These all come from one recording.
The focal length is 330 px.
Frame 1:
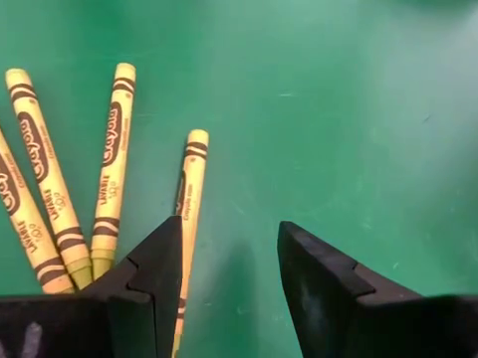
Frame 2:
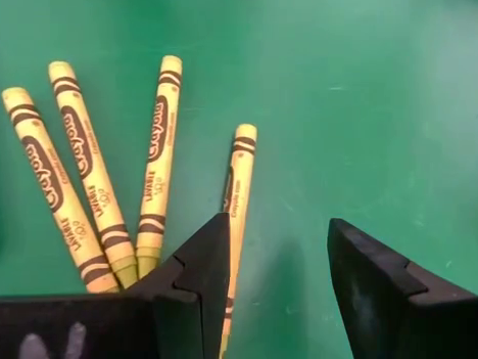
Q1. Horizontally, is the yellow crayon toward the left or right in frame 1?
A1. Left.

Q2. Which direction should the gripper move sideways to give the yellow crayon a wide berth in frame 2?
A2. Right.

